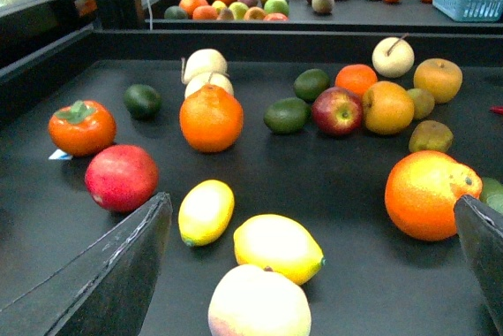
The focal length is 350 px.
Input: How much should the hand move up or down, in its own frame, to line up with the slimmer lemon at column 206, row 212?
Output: For the arm to point straight at the slimmer lemon at column 206, row 212, its up/down shift in gripper coordinates is 20.6 cm down.
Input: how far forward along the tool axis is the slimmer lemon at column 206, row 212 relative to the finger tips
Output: About 21.4 cm.
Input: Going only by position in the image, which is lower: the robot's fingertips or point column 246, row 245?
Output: Point column 246, row 245 is lower in the image.
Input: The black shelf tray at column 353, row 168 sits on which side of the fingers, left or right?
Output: My answer: right.
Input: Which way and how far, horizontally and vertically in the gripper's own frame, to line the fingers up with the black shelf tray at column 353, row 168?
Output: The gripper should go 9.7 cm to the right and 24.9 cm down.
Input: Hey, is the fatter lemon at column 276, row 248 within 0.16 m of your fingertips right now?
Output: No.
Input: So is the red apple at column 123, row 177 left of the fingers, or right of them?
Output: Confirmed: left.
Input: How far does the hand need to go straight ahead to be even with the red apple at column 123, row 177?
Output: 25.4 cm more.
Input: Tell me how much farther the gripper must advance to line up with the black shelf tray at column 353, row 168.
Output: About 35.3 cm, forward only.
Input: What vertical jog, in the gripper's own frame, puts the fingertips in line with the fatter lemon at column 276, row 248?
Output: The gripper's vertical error to the fatter lemon at column 276, row 248, expressed in its own frame, is 19.9 cm down.
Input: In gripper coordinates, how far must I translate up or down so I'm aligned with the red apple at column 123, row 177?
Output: The up/down offset of the red apple at column 123, row 177 from the tool axis, in the end effector's frame, is 18.9 cm down.
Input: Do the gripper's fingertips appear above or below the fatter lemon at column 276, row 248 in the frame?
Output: The gripper's fingertips appear above the fatter lemon at column 276, row 248 in the frame.
